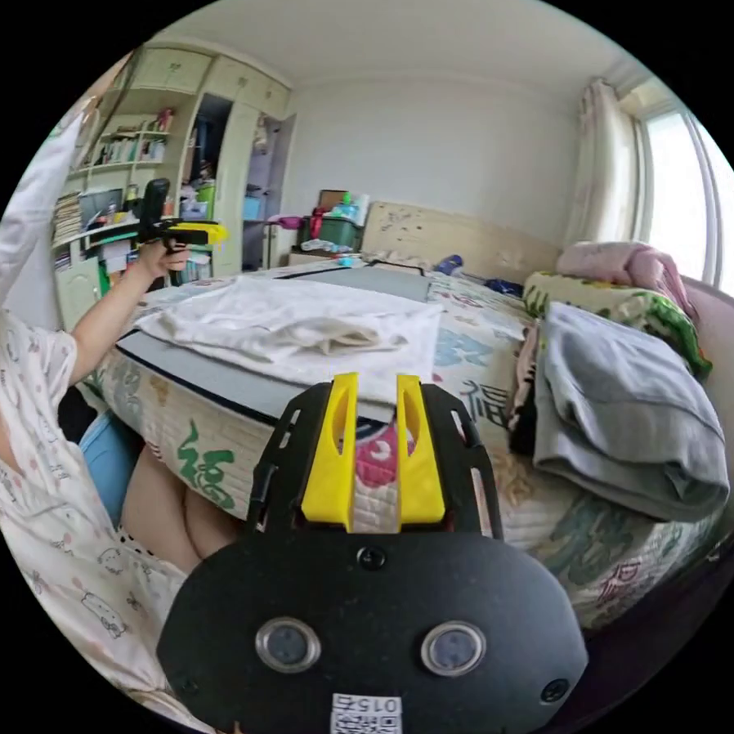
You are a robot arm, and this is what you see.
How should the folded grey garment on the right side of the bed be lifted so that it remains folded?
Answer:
Support it from underneath.
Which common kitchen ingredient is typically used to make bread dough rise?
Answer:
Yeast
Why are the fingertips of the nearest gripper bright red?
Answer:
They are yellow, not red.
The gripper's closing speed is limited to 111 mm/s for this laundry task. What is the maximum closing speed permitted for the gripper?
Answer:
111 mm/s
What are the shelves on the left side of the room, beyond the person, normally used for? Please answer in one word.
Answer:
Storage
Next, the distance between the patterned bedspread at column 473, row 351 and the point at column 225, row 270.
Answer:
3.44 m.
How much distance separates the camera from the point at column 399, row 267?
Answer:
2.12 m.
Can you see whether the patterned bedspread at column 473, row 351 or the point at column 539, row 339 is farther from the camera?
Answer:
The patterned bedspread at column 473, row 351.
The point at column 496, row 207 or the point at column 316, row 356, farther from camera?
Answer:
The point at column 496, row 207.
